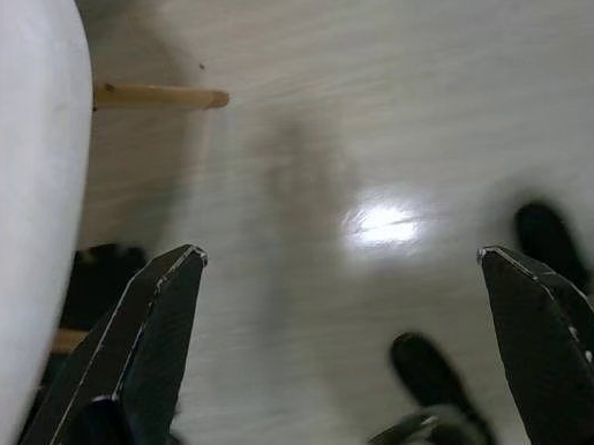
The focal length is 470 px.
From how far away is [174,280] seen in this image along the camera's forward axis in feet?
0.30

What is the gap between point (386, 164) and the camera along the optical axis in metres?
0.62

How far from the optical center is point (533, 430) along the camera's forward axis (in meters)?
0.08

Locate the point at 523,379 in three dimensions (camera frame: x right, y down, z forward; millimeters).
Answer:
(42, 29, 88)

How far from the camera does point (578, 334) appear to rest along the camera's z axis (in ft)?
0.24

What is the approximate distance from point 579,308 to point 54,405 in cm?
8.2

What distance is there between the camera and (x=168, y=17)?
80.4cm

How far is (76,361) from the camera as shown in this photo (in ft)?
0.24

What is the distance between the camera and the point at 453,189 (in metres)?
0.60

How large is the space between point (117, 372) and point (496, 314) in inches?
3.05

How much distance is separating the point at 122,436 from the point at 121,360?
1.1cm

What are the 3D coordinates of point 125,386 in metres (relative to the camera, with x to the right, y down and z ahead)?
(-0.025, 0.024, 0.069)

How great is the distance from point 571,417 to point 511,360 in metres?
0.02

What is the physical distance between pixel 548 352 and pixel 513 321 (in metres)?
0.01

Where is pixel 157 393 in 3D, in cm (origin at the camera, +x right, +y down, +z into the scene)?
(-2.3, 2.9, 8.1)

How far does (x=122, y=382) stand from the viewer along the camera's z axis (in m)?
0.07

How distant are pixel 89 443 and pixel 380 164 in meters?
0.59

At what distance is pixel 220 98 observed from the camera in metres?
0.70
